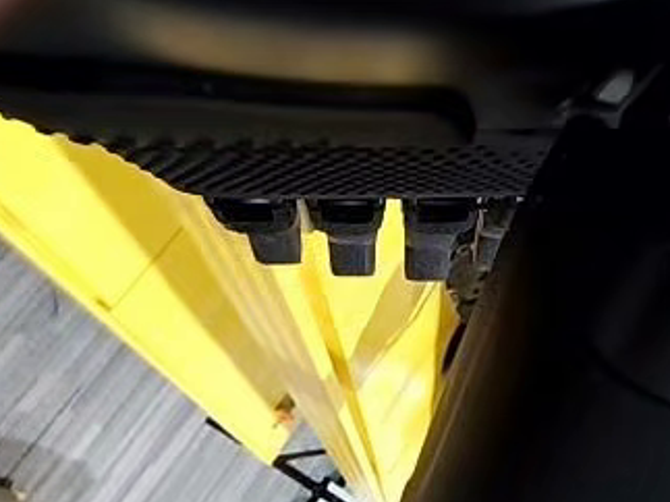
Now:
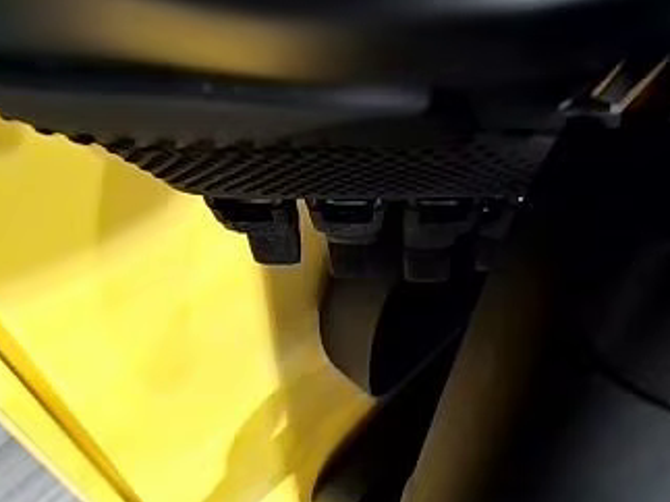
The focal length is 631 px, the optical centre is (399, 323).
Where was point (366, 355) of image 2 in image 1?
hidden
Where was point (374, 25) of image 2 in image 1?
on the gripper
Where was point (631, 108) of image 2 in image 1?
on the gripper
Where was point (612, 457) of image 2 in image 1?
on the gripper
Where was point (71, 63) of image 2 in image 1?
on the gripper
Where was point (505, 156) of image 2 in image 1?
on the gripper
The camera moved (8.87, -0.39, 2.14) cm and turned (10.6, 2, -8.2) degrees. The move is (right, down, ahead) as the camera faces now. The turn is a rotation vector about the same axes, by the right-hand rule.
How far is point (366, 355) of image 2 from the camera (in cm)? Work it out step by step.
Match in image 1: hidden, so can't triangulate
Depth ≈ 34.2 cm
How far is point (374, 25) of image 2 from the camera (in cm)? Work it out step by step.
Match in image 1: it moves with the camera, so can't triangulate
Depth ≈ 4.6 cm
